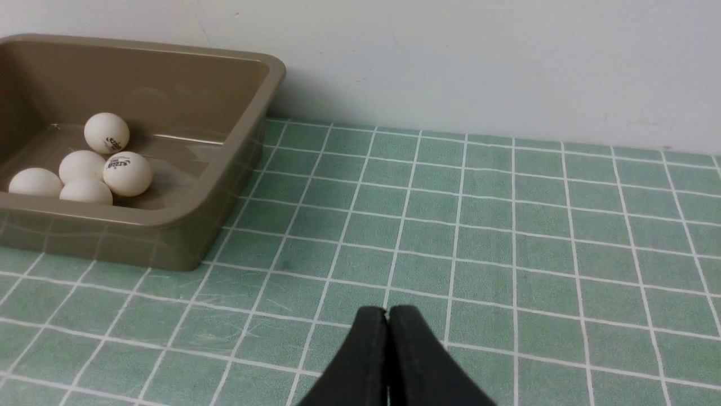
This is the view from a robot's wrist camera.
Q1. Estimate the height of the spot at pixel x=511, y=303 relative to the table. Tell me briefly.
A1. Its height is 0.0 inches.

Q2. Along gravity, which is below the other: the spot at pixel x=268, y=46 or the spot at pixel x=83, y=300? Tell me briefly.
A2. It's the spot at pixel x=83, y=300.

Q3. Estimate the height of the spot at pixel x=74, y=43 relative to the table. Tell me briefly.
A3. It's 3.7 inches up.

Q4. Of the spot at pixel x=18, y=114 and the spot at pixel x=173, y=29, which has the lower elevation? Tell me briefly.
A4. It's the spot at pixel x=18, y=114.

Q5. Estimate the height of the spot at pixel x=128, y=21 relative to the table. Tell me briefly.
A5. Its height is 3.8 inches.

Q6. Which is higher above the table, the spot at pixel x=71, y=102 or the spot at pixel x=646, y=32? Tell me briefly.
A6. The spot at pixel x=646, y=32 is higher.

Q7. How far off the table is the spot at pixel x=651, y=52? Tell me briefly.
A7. It's 4.0 inches up.

